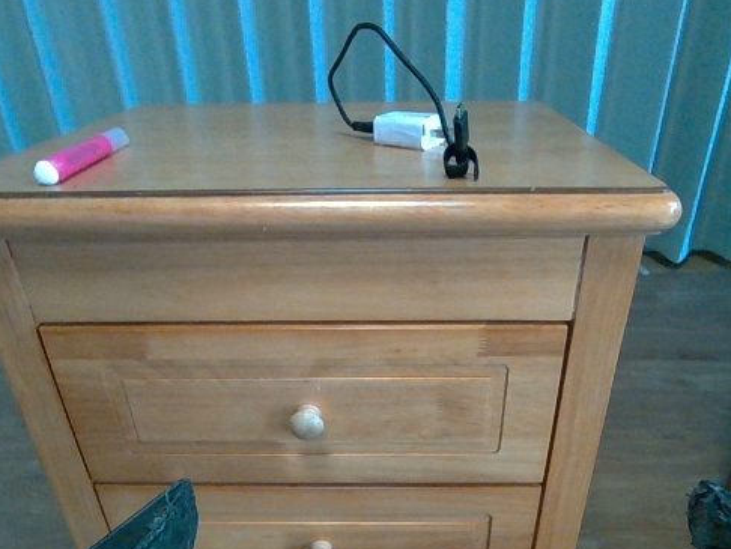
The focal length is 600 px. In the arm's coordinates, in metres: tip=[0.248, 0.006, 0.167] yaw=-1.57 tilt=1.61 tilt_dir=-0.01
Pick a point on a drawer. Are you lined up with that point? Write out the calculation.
Drawer: at (304, 400)
Spot straight below the gripper: below the picture
Gap right in the picture ≈ -0.071 m
Gap up in the picture ≈ 0.303 m
Picture right, in the arm's axes = (cos(yaw), sin(yaw)) = (cos(-1.57), sin(-1.57)) = (0.001, -1.000)
Picture up, in the arm's axes = (-sin(yaw), cos(yaw)) = (1.000, 0.001)
Move = gap right × picture right + gap up × picture up = -0.071 × (0.001, -1.000) + 0.303 × (1.000, 0.001) = (0.303, 0.071) m
Goal = tip + move = (0.248, 0.006) + (0.303, 0.071) = (0.551, 0.077) m
Length of the move = √(0.303² + 0.071²) = 0.311 m
Lined up (within 0.02 m)? 0.311 ≥ 0.02, so no
